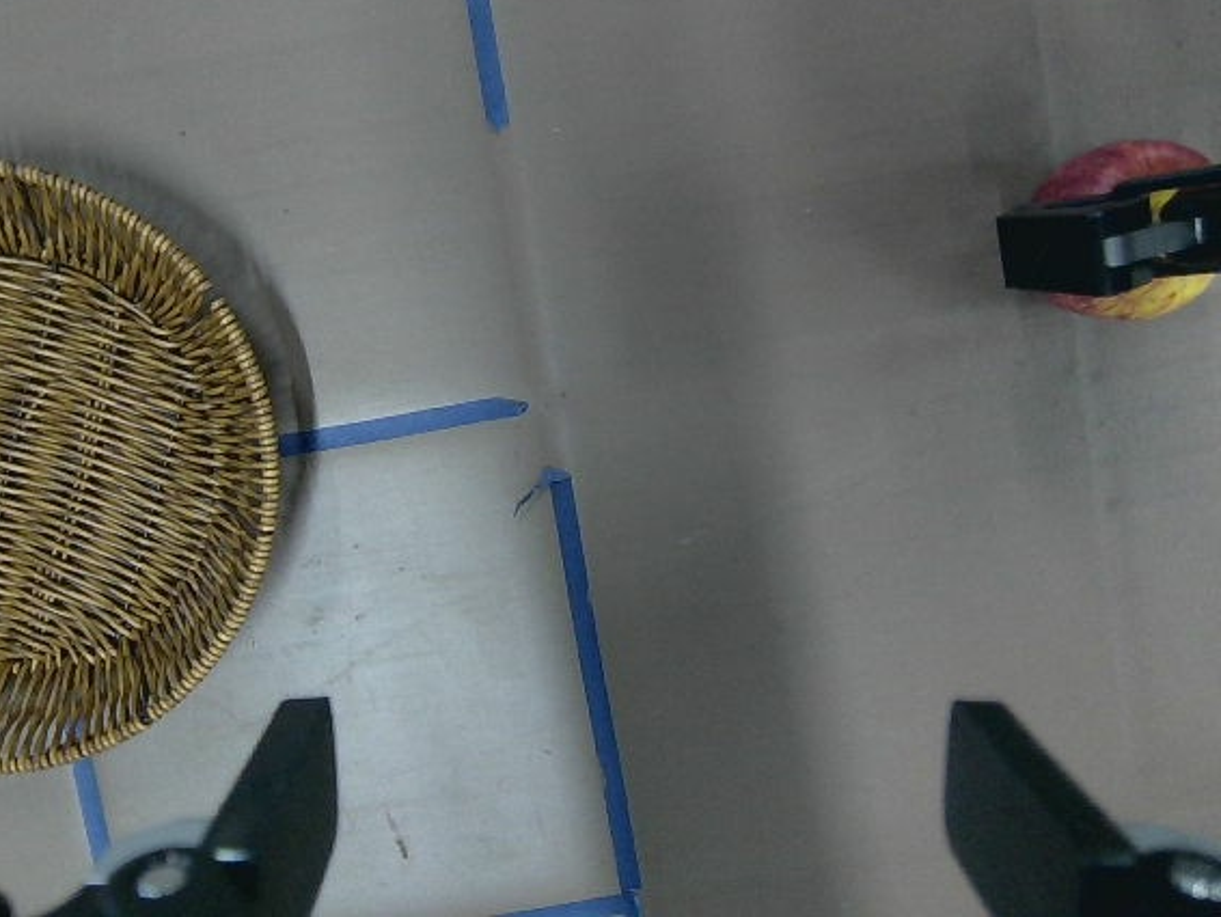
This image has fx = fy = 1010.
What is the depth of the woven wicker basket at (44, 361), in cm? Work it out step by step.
Physical span ≈ 23.9 cm
Opposite edges: (60, 180), (60, 762)
Span in pixels = 762 − 180 = 582 px
Depth = focal length × physical span ÷ span in pixels = 1010 × 23.9 ÷ 582 = 41.5 cm
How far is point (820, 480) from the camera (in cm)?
45.2
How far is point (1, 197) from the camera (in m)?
0.406
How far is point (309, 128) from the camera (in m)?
0.431
